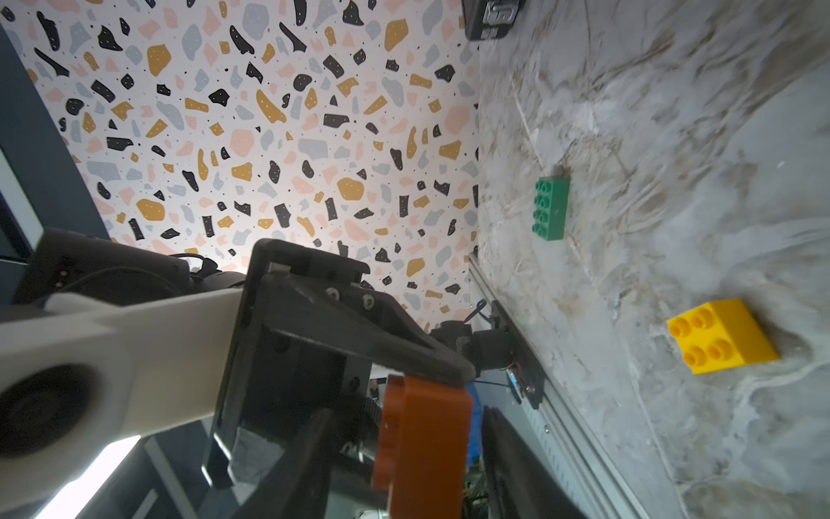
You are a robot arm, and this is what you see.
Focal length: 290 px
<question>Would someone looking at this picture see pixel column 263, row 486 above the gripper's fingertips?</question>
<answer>No.</answer>
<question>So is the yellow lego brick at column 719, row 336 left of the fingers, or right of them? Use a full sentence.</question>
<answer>With the gripper as reference, the yellow lego brick at column 719, row 336 sits to the right.</answer>
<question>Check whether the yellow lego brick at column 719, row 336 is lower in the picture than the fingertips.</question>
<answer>No.</answer>
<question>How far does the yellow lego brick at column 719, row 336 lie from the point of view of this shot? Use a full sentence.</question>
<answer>Relative to the camera, the yellow lego brick at column 719, row 336 sits at a depth of 0.16 m.</answer>
